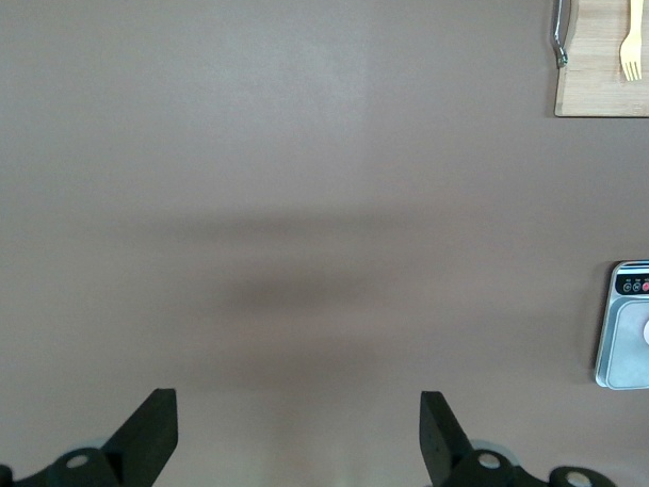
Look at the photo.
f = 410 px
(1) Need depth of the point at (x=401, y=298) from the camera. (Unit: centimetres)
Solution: approx. 58.1 centimetres
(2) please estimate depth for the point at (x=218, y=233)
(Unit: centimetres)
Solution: approx. 53.9 centimetres
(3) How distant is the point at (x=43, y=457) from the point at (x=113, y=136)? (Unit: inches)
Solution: approx. 19.0 inches
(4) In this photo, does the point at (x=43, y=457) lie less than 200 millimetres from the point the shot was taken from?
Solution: no
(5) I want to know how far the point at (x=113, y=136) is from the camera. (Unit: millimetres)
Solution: approx. 498 millimetres
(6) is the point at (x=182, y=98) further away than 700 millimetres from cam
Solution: no
